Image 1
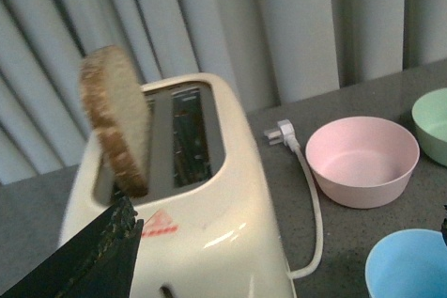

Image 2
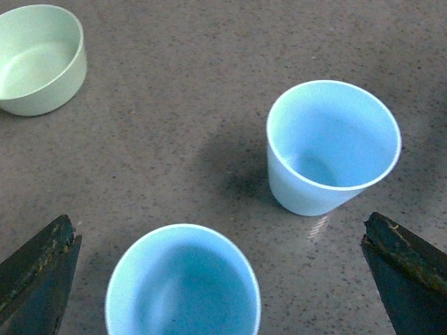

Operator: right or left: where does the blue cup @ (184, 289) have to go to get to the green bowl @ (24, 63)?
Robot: Left.
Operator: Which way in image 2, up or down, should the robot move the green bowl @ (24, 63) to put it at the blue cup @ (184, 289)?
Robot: Down.
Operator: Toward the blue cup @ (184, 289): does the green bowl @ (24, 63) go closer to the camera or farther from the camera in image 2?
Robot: Closer.
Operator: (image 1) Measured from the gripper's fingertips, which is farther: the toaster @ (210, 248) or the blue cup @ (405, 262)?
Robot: The blue cup.
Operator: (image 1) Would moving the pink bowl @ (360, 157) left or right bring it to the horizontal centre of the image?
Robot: Left.
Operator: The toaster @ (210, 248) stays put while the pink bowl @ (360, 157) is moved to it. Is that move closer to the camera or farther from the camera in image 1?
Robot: Closer.
